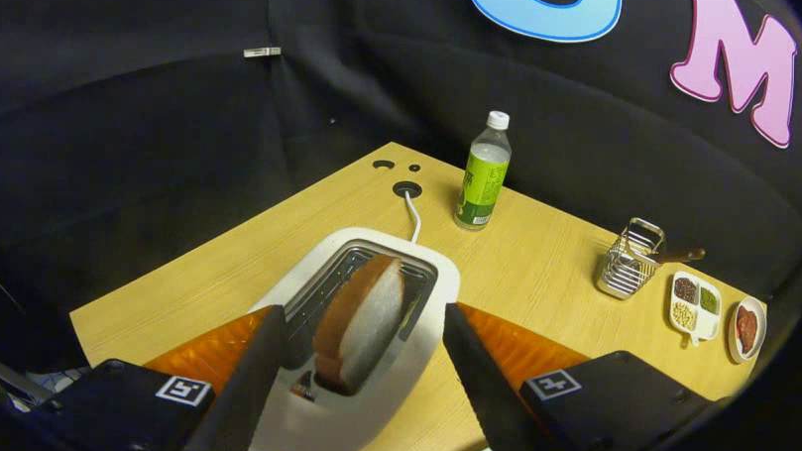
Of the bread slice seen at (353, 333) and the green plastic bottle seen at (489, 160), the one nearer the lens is the bread slice.
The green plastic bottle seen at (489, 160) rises 8.5 inches from the table.
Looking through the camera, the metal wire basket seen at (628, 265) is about 14.0 inches away.
